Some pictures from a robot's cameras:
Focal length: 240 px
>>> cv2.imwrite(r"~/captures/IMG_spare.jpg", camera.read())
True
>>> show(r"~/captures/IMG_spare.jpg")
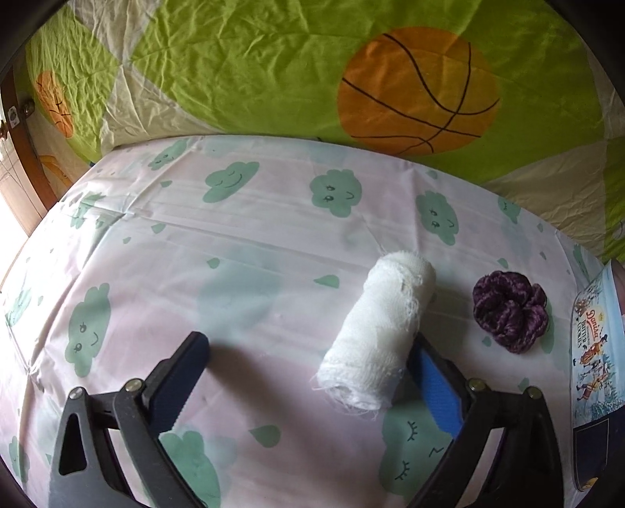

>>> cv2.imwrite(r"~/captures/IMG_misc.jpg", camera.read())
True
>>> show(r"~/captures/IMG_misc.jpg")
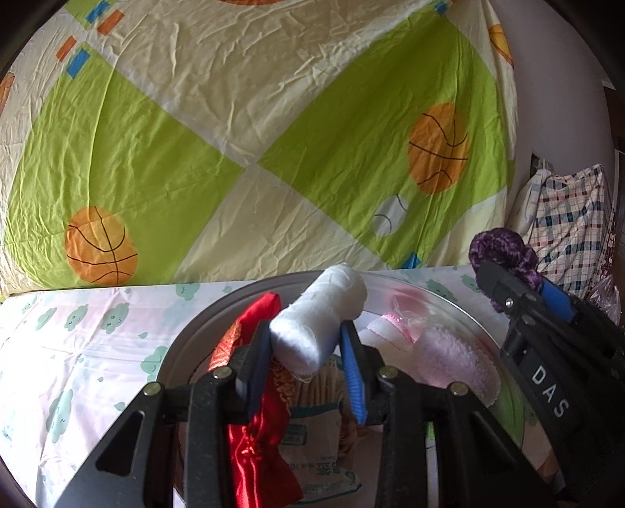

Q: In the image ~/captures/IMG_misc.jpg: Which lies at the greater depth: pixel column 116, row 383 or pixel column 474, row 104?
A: pixel column 474, row 104
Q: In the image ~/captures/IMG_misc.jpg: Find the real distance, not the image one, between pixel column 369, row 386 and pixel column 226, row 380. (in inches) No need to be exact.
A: 2
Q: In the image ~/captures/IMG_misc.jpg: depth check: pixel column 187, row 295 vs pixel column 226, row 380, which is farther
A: pixel column 187, row 295
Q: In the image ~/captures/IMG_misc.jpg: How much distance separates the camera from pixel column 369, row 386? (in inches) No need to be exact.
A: 3
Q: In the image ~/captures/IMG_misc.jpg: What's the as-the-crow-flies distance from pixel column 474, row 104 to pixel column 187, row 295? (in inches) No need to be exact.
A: 23
